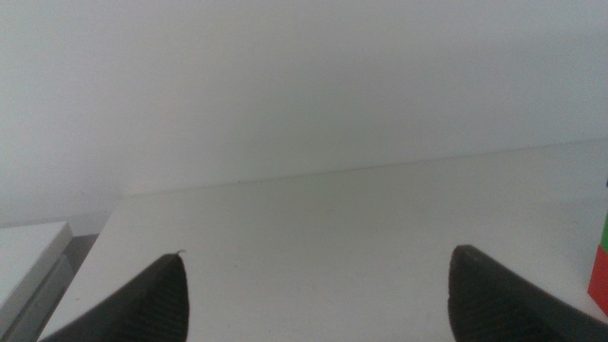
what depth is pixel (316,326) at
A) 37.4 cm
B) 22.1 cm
A
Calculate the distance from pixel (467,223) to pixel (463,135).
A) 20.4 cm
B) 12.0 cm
A
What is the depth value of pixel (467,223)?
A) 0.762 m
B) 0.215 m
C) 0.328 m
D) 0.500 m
D
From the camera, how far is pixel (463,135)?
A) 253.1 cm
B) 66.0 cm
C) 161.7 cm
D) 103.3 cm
B
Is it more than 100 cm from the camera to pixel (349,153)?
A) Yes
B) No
B
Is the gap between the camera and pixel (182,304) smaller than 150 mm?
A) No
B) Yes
B
